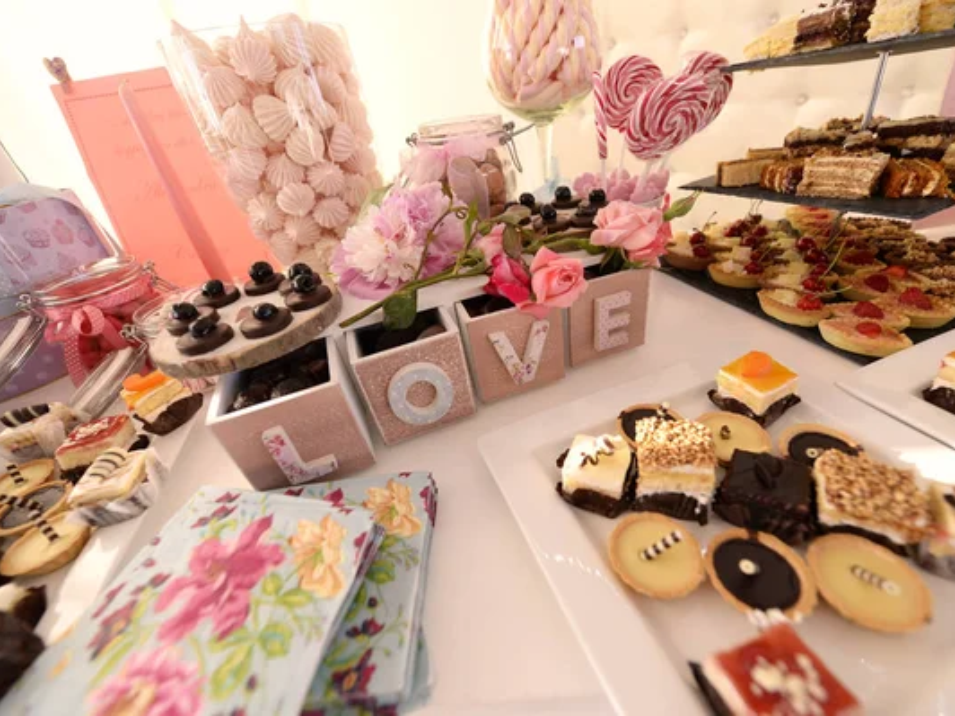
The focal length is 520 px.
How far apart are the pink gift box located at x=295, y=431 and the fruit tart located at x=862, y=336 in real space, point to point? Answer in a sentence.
The distance is about 35 centimetres.
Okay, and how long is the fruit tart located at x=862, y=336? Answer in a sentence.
It comes to about 6 centimetres.
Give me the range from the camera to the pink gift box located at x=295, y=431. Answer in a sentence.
I'd say 27 centimetres.
